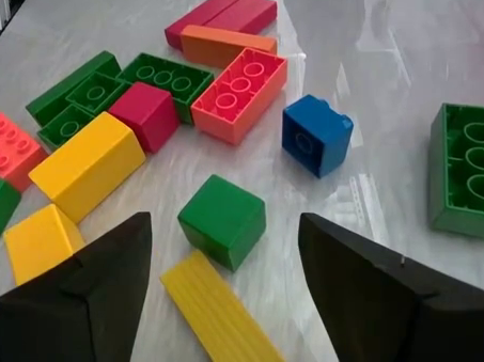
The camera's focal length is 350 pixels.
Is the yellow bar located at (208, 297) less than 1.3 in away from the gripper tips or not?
No

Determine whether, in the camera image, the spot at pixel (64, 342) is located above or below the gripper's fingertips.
Below

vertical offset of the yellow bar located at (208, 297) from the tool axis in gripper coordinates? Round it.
Down by 2 in

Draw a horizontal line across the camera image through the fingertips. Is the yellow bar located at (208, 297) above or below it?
Below

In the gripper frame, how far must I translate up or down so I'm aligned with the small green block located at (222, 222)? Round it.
Down by 1 in

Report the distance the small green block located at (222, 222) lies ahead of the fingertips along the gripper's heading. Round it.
2 in

